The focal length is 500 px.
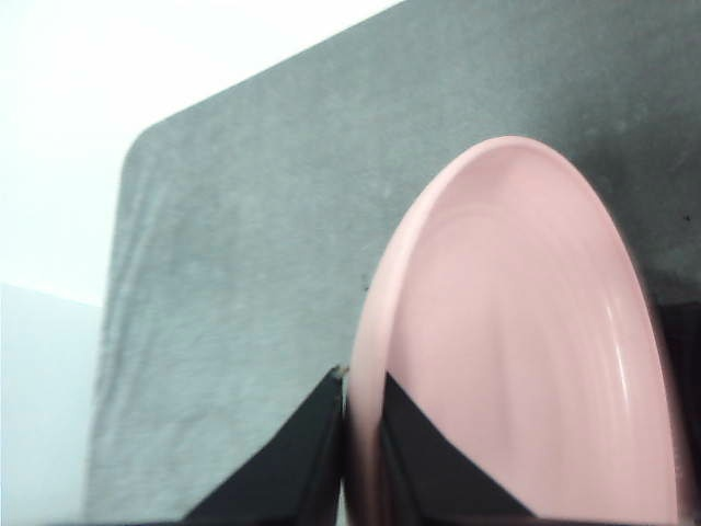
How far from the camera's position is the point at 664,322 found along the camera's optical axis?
290 mm

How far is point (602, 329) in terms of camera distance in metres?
0.229

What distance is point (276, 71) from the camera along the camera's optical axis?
0.577 metres

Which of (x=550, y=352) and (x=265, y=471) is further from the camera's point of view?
(x=550, y=352)

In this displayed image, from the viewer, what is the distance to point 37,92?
60.2cm

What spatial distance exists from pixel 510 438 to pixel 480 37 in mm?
377

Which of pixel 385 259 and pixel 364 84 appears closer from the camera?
pixel 385 259

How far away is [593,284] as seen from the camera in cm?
22.6

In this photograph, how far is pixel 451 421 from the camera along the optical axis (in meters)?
0.168

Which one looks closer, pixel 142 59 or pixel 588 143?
pixel 588 143

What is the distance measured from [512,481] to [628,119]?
28.9 cm

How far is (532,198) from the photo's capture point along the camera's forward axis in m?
0.201

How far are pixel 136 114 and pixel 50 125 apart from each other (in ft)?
0.349

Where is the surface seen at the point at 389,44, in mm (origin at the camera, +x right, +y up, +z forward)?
(30, 220, 501)

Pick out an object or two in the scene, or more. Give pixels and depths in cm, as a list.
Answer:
- pink plate (527, 352): 20.2 cm

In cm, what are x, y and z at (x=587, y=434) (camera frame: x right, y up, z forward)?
(9.8, -7.3, 21.4)

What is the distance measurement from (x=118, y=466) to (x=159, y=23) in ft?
1.509

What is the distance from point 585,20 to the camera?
1.309 ft
